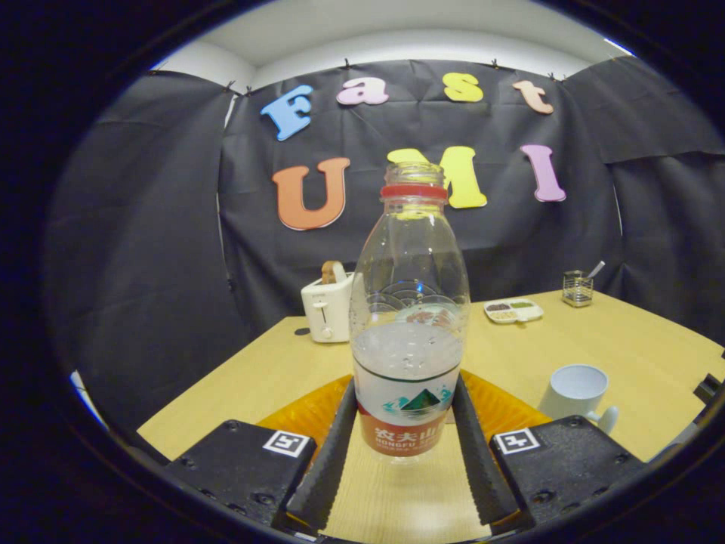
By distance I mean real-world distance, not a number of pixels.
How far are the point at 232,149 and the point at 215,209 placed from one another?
0.28m

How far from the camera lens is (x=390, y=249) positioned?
3.83 inches

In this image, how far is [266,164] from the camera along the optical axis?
754mm

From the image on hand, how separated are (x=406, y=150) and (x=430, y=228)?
0.72 meters

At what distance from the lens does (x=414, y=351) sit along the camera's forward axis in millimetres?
94

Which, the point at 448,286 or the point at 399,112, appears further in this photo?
the point at 399,112

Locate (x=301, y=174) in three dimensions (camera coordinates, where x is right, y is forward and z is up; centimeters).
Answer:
(-21.0, 73.8, 36.4)

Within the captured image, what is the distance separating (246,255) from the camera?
0.80 m

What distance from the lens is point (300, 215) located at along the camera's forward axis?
755 mm

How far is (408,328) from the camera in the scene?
95 mm

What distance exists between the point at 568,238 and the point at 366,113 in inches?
33.10

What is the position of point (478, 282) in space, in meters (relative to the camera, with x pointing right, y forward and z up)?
(0.347, 0.688, -0.036)

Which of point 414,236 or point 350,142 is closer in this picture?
point 414,236

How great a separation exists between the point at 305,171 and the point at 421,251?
0.77 metres

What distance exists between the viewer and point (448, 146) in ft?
2.14

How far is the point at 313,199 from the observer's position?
736 millimetres

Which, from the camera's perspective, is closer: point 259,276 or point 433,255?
point 433,255

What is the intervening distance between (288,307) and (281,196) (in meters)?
0.42

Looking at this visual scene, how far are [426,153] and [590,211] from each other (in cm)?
63.7

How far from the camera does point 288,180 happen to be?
2.454 feet

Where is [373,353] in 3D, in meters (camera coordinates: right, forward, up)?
(0.004, 0.100, -0.039)
